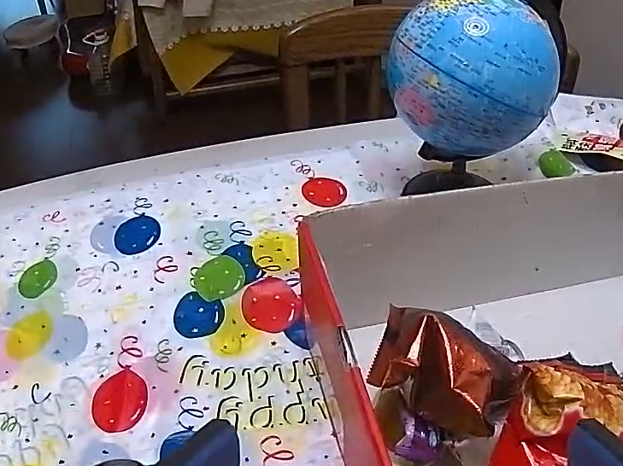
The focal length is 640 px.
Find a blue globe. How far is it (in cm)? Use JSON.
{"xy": [470, 68], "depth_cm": 43.2}
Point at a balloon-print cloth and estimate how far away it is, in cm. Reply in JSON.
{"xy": [48, 329], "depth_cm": 43.6}
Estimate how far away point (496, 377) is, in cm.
33.6
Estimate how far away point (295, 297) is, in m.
0.482
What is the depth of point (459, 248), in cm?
44.6
